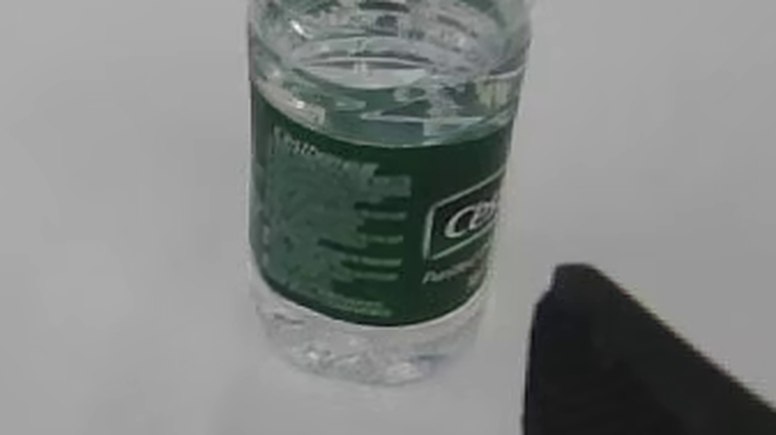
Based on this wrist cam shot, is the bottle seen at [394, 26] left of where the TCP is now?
No

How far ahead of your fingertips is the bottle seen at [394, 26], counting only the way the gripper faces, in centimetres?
11.4 cm

